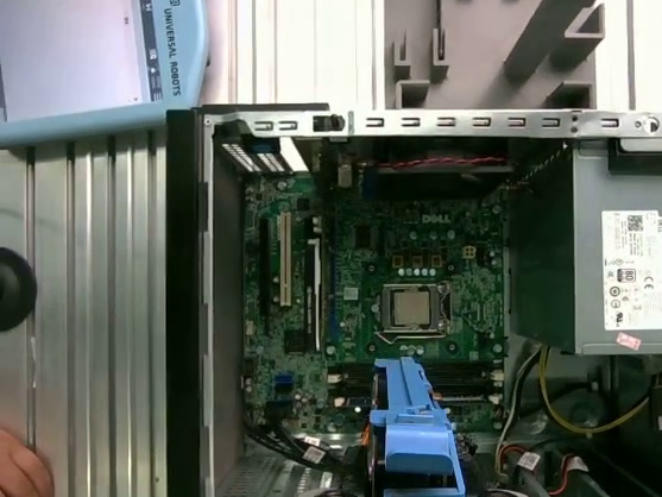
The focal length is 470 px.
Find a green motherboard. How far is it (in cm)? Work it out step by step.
Position in the image: (358, 278)
Opposite edges: (245, 303), (503, 303)
Apparent size = 503 − 245 = 258 px
Real size ≈ 24.2 cm
Depth = focal length × real size ÷ apparent size = 470 × 24.2 ÷ 258 = 44.1 cm
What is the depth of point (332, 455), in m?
0.373
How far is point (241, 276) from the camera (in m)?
0.436
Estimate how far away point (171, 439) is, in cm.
28.3
